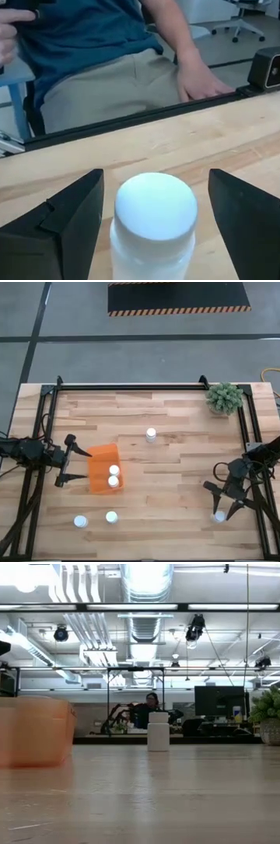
Work out how far the upright pill bottle @ (154,220) is from the point at (46,150).
The distance of the upright pill bottle @ (154,220) from the point at (46,150) is about 6.6in.
What depth does the camera see the upright pill bottle @ (154,220) at?
From the viewpoint of this photo, the upright pill bottle @ (154,220) is 4.0in away.
Can you tell me which is farther away, the point at (265,217) or the point at (12,164)?
Between the point at (265,217) and the point at (12,164), the one lying at greater depth is the point at (12,164).
The point at (190,141) — depth?
The point at (190,141) appears at a camera distance of 10.1in.
closest to cam between the point at (79,168) and the point at (267,113)?
Depth-wise, of the point at (79,168) and the point at (267,113), the nearer is the point at (79,168).
camera to the point at (161,146) distance pls
The distance from the camera to the point at (161,146) comes out to 9.8in.
Camera-to-point at (46,150) range?
The point at (46,150) appears at a camera distance of 9.4in.
